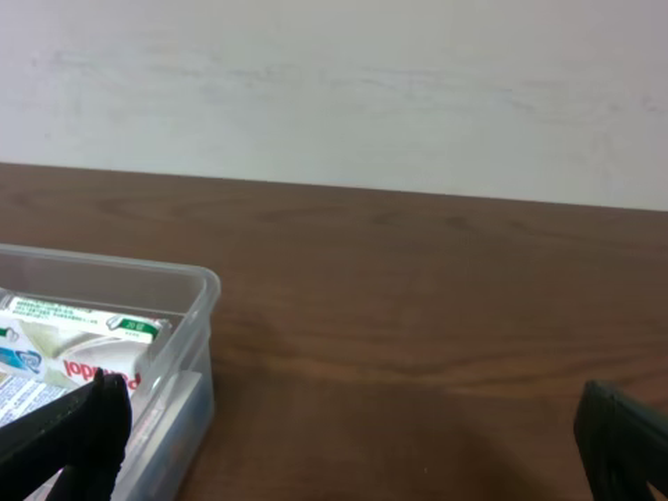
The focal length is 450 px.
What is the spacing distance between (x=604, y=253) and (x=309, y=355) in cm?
35.6

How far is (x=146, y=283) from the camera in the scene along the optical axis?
0.28 m

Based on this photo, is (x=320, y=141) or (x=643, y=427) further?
(x=320, y=141)

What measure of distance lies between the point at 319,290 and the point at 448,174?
274mm

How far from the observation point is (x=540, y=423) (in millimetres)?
290

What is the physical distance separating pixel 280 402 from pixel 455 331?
0.15 m

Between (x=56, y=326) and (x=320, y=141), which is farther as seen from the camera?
(x=320, y=141)

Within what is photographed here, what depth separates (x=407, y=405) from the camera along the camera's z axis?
30.3cm

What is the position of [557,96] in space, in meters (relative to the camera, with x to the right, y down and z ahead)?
(0.267, -0.184, 0.525)

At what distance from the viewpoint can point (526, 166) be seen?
57.1 cm

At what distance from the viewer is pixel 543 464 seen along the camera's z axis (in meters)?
0.27

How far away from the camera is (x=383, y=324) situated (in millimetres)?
374

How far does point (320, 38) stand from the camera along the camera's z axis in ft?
1.71

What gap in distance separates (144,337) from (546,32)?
0.51 m

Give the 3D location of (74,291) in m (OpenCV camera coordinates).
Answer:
(-0.161, 0.026, 0.286)

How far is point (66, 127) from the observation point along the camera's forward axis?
62.0cm

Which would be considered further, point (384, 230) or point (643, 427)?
point (384, 230)
